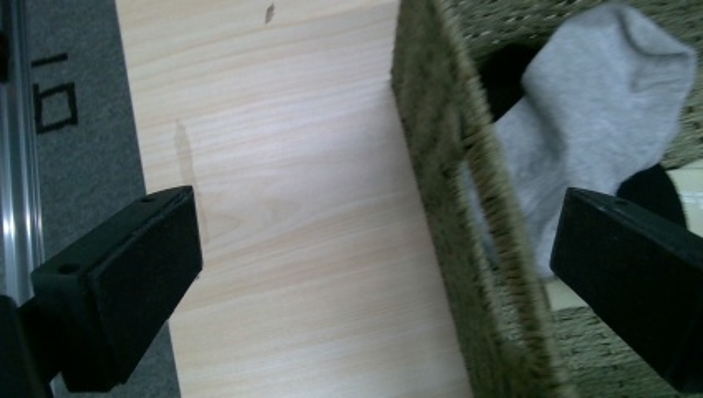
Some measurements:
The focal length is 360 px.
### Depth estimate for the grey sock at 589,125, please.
It's 19 cm away.

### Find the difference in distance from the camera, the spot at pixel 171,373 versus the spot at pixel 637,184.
Just about 63 cm.

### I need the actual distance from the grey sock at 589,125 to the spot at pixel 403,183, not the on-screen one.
I'd say 11 cm.

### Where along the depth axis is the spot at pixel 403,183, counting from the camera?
About 24 cm.

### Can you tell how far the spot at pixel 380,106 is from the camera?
Roughly 25 cm.

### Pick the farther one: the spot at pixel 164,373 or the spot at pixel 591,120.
It's the spot at pixel 164,373.

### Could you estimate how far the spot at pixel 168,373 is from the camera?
Looks like 84 cm.

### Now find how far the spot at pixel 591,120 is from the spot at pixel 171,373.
Around 96 cm, point to point.

